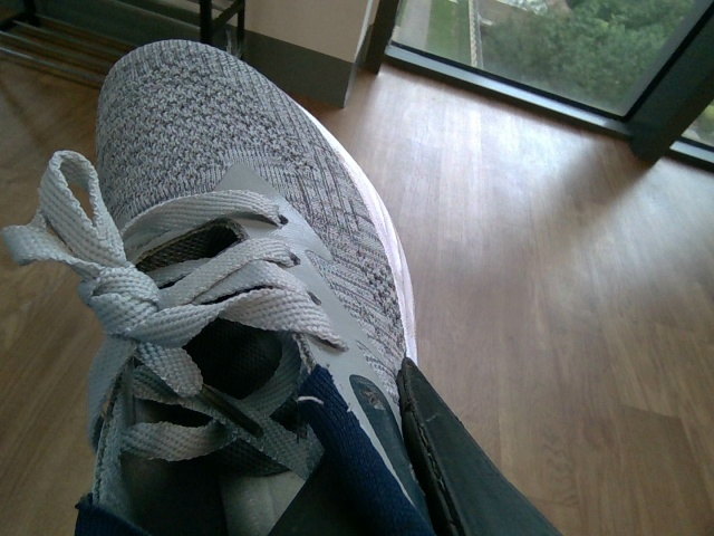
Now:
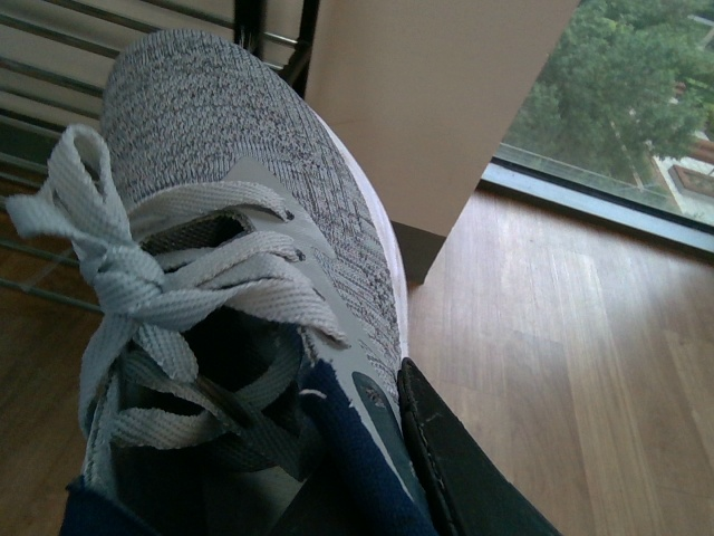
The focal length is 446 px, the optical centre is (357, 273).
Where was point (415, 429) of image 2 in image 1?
on the gripper
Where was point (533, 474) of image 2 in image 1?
[530, 473]
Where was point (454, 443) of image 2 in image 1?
on the gripper
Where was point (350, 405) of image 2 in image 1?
on the gripper
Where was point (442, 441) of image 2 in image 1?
on the gripper
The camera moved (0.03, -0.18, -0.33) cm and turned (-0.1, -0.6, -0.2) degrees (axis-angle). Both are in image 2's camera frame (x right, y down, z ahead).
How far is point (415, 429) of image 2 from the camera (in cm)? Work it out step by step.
Same point in image 1: it moves with the camera, so can't triangulate
Depth: about 7.3 cm
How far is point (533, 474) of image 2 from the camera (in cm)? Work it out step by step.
Same point in image 1: (530, 473)
Lens distortion: small
Corrected for the turn = (530, 473) rotated by (0.1, 0.6, 0.2) degrees = (535, 474)
Shift in x = 535 - 533 = 2 px, too small to triangulate
Depth: about 62.0 cm
